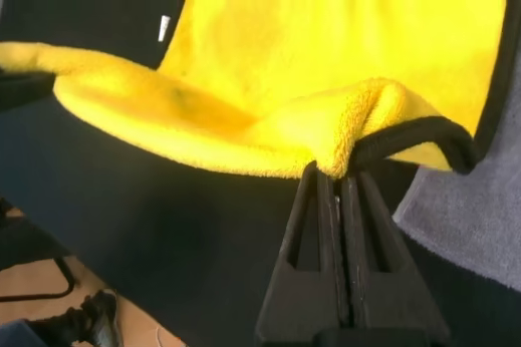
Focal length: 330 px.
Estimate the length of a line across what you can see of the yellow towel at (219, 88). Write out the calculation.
Physical size ≈ 25.9 cm
Opposite edges: (54, 88), (487, 88)
Size in pixels = 487 - 54 = 433 px
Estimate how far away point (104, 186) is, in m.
0.36
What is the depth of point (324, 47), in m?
0.25
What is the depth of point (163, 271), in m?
0.32
